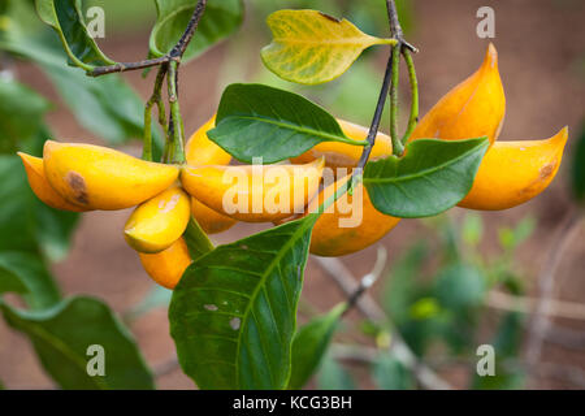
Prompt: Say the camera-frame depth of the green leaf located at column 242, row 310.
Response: 36.0 cm.

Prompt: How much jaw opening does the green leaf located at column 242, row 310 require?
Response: 4.4 cm.

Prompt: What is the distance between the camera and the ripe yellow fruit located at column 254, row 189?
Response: 32.3 cm.

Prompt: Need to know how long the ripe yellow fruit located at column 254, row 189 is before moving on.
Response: 4.3 cm.

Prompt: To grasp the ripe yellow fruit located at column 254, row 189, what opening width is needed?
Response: 1.8 cm.

